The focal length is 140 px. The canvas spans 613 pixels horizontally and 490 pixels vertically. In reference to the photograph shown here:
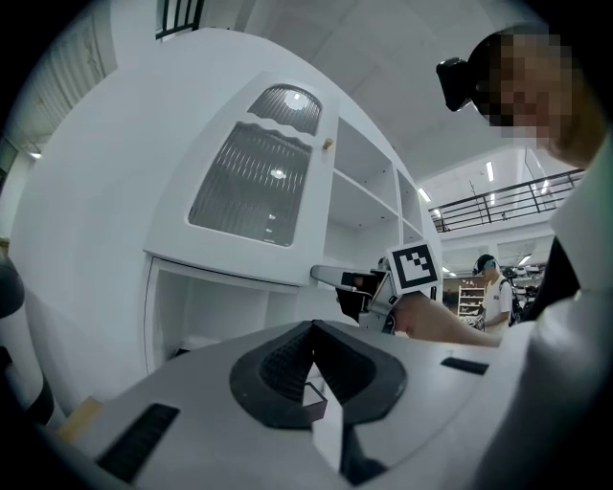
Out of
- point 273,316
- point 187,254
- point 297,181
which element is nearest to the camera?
point 187,254

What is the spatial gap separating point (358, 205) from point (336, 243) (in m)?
0.203

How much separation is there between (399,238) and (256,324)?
615 millimetres

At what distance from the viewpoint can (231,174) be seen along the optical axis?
0.234 meters

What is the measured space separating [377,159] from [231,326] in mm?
930

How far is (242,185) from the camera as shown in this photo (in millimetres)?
243

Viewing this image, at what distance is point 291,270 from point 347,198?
0.358m

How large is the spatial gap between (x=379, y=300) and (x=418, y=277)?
0.197 ft

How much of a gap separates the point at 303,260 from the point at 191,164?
27.6 cm

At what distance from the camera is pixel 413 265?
0.169m

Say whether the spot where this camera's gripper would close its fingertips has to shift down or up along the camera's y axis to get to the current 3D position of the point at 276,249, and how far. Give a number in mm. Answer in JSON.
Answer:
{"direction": "up", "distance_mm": 47}

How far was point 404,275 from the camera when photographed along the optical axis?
170 mm

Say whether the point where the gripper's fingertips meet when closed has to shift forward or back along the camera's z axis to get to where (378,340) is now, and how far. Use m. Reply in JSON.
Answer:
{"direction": "back", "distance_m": 0.038}

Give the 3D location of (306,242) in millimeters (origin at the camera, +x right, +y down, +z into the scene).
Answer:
(-5, -6, 284)

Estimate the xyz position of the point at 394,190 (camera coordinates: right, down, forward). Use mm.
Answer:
(389, -250, 580)

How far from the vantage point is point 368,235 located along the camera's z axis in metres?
0.648

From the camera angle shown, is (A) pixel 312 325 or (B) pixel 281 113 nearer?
(A) pixel 312 325

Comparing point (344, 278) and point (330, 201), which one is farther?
point (330, 201)

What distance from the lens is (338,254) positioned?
0.647m

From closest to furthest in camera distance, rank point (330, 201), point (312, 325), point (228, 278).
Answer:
point (312, 325) < point (228, 278) < point (330, 201)

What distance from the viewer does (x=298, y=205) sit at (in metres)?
0.289

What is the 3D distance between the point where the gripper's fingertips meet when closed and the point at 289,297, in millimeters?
218

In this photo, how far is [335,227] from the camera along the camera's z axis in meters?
0.657

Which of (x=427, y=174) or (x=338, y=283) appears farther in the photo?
(x=427, y=174)

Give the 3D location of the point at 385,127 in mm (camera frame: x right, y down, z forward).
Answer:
(2263, -3489, 3262)

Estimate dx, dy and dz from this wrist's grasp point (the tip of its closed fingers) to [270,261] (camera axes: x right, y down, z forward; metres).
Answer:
(-0.074, -0.025, 0.136)

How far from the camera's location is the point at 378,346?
0.064 meters
